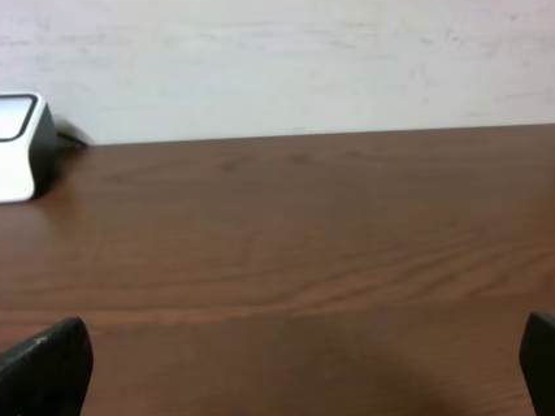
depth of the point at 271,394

Around 10.2 in.

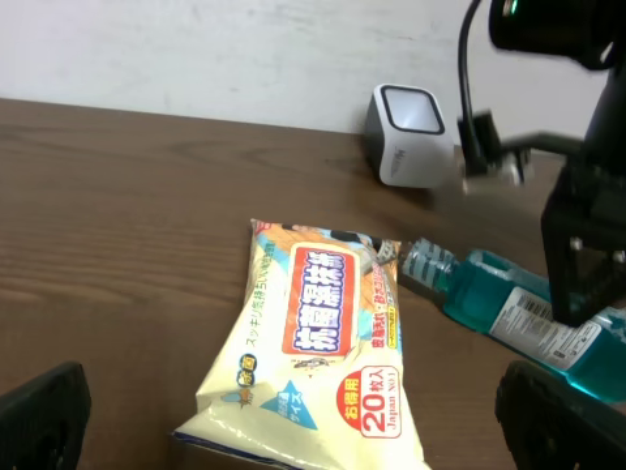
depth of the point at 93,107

Around 19.9 in.

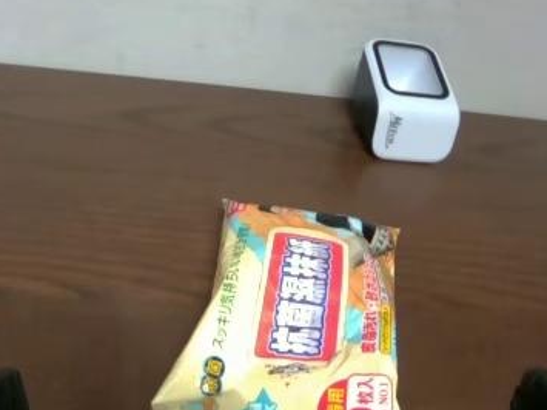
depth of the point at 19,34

Around 19.6 in.

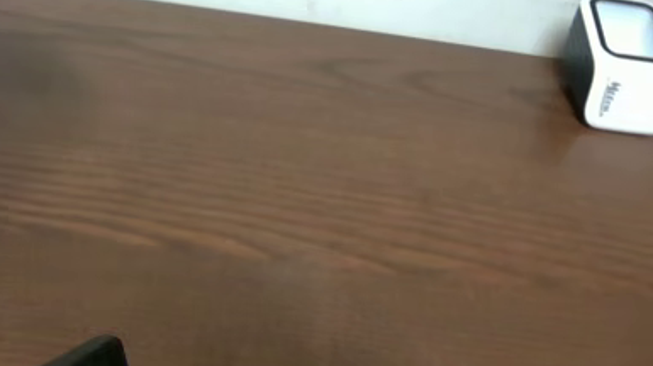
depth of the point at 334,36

Around 21.2 in.

